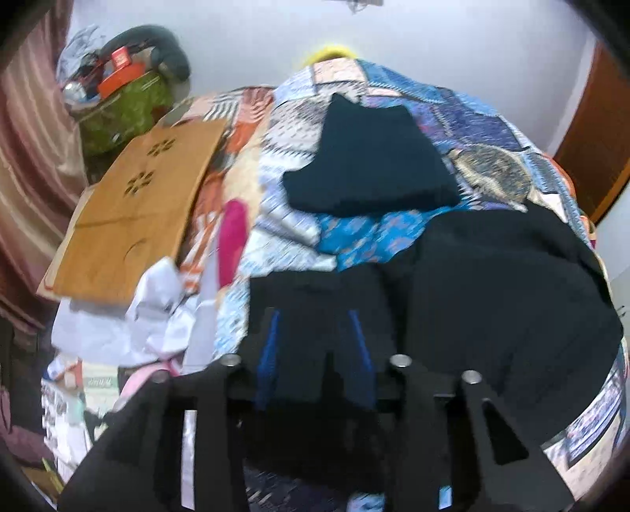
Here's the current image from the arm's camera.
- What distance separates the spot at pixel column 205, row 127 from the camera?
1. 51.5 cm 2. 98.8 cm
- 1
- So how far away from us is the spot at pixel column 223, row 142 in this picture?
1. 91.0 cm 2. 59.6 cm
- 2
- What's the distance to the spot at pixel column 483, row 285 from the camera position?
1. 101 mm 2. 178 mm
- 2
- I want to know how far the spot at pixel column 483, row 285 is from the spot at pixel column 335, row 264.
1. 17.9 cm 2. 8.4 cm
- 1
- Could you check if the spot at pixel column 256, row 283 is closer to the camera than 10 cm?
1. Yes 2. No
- 2
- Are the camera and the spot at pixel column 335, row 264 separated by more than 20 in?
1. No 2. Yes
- 1
